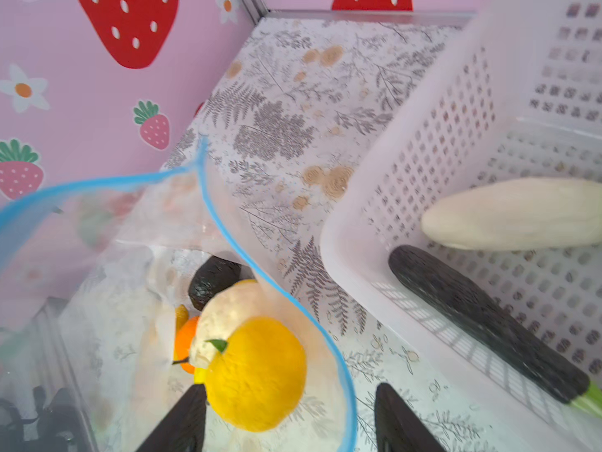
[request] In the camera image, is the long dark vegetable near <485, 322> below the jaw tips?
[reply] No.
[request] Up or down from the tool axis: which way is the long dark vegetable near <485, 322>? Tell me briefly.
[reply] Go down.
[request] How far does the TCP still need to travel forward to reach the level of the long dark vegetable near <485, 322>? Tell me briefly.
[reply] Estimated 10.0 centimetres.
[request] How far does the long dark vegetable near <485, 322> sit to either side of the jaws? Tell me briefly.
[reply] I'd say 15.0 centimetres to the right.
